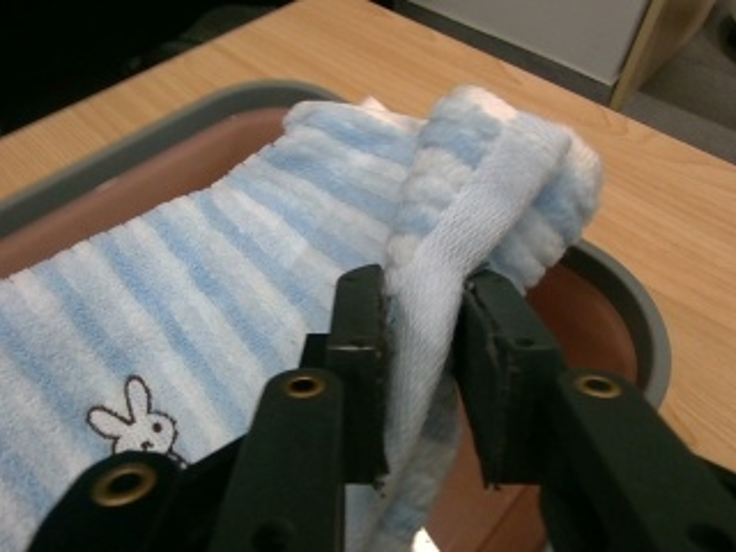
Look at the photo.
Which is farther away in this picture, the surface at x=507, y=516 or the surface at x=19, y=150?
surface at x=19, y=150
What's farther from the viewpoint: the surface at x=226, y=44 or the surface at x=238, y=139?
surface at x=226, y=44
Is the surface at x=226, y=47 nearer the camera than the surface at x=670, y=396, or is it the reverse?
surface at x=670, y=396
Not the pixel distance, the real one: how far is the surface at x=670, y=396 from the surface at x=226, y=44? Use cm. No need to be exact.
39
Range to the surface at x=493, y=83? Use cm. No need to be exact.
36
Give me the direct distance from the surface at x=19, y=150 to the surface at x=226, y=47. Use cm. No need to be exact.
17
Estimate the distance that separates the surface at x=493, y=83 and the surface at x=238, y=139. Use cm. No need to be exact.
22
